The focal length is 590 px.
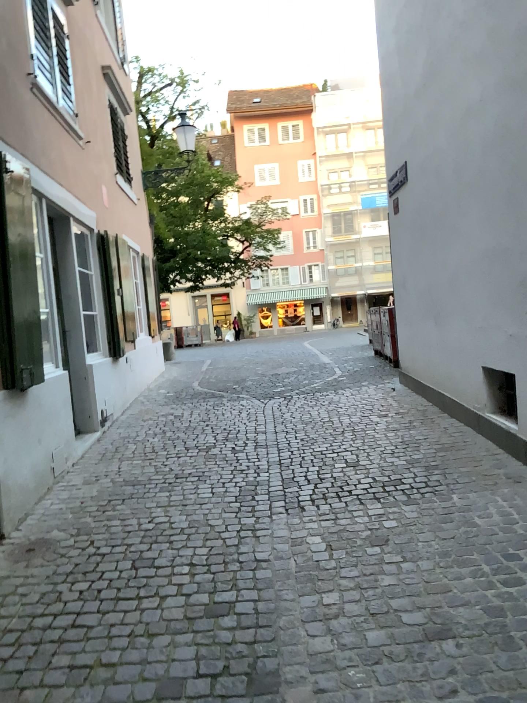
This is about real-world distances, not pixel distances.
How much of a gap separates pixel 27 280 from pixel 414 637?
3148 mm

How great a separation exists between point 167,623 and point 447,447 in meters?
2.74

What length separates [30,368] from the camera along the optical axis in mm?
3930

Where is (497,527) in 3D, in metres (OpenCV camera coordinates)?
(1.21, 0.95, 3.03)

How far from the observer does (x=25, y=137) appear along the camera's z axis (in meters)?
4.65

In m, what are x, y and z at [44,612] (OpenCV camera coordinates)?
(-0.97, 1.19, 2.60)

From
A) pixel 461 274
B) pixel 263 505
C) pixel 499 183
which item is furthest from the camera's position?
pixel 461 274

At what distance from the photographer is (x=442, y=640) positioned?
2.16m

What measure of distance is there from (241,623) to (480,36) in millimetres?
3965

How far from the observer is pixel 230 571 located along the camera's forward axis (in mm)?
2861

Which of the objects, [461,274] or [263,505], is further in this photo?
[461,274]

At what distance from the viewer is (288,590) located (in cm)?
263

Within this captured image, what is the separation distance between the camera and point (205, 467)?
4.62 m

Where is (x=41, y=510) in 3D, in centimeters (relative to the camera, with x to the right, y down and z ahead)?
(-144, 109, 383)

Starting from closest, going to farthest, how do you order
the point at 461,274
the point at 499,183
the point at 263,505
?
the point at 263,505, the point at 499,183, the point at 461,274

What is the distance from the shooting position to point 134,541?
3283mm

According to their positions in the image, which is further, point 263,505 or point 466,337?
point 466,337

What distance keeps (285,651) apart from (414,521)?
127 centimetres

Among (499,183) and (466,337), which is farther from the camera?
(466,337)

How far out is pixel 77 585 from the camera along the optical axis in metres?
2.83

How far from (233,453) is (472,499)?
2.14m

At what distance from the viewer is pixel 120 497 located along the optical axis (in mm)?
4008

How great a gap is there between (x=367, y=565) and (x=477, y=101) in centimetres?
326
